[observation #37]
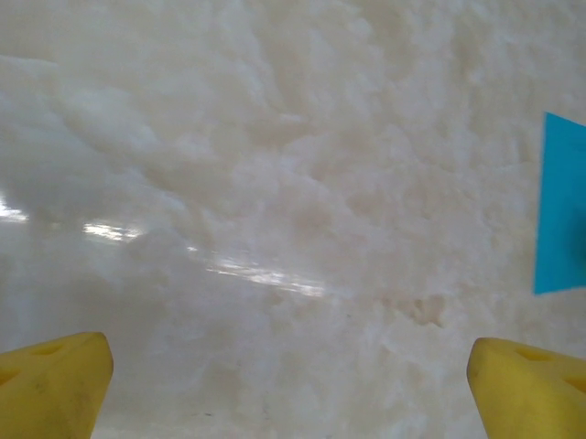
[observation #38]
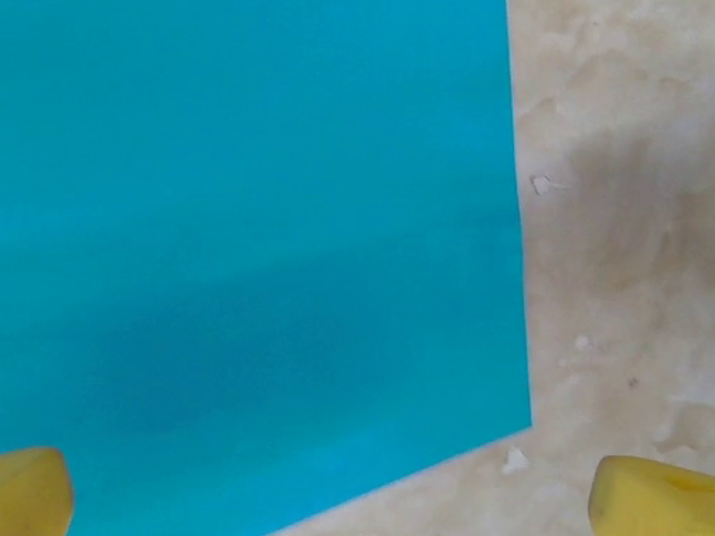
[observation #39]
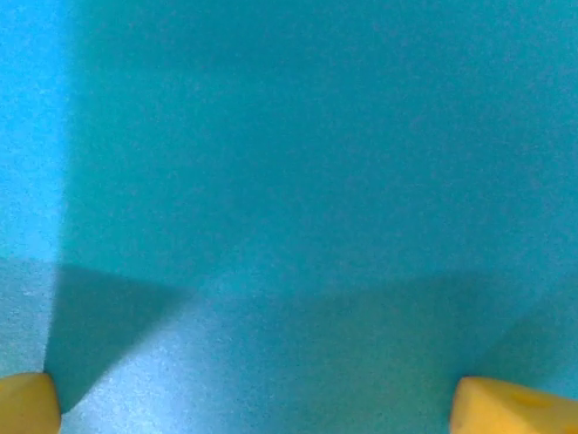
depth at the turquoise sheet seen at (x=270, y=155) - 73 millimeters
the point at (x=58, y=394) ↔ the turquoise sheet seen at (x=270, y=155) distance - 64 millimeters
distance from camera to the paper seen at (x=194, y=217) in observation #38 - 158 millimeters
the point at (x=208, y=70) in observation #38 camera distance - 151 millimeters
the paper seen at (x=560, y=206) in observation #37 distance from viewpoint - 405 millimeters
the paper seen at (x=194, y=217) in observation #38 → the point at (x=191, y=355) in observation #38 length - 42 millimeters
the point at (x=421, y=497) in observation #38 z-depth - 219 millimeters
